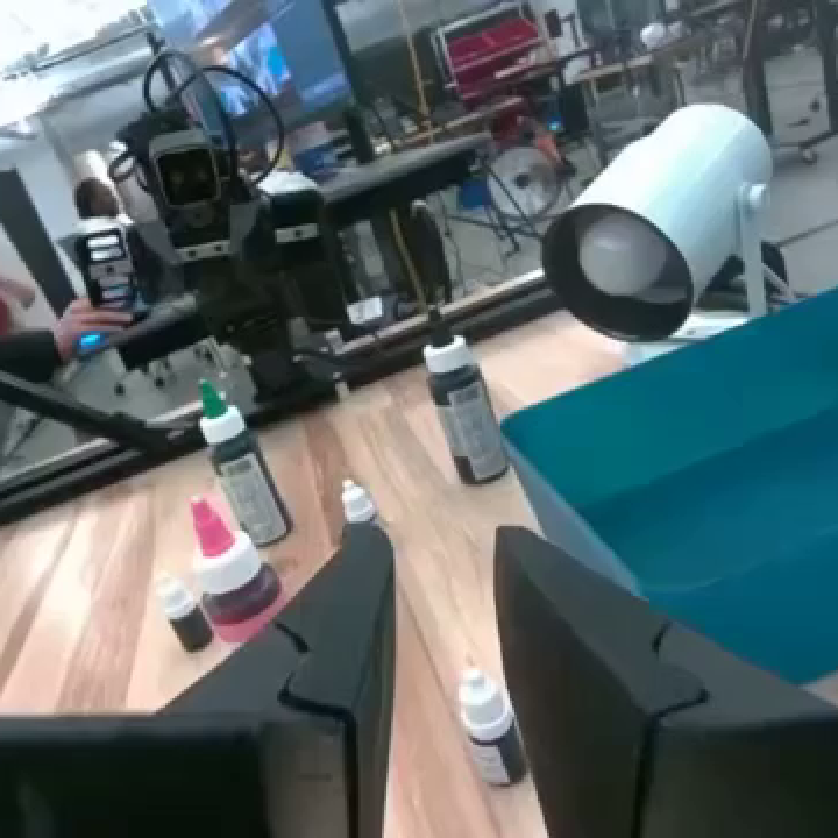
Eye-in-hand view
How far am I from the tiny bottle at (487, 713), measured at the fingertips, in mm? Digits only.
188
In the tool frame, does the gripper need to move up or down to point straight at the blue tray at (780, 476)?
down
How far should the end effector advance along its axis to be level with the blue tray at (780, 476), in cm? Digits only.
26.7
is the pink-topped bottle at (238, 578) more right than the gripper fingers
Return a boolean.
False
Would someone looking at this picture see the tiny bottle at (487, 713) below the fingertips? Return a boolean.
True
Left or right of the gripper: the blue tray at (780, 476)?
right
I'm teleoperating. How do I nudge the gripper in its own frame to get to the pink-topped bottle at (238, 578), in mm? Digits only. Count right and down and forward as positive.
[-67, 115, 176]
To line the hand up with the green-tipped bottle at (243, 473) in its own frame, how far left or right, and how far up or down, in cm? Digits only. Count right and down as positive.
[-9.7, 15.1]
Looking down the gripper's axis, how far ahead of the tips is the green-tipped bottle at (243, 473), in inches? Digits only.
14.2
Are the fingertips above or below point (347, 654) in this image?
Above
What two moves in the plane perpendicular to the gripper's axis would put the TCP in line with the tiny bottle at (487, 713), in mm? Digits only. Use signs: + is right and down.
[31, 138]
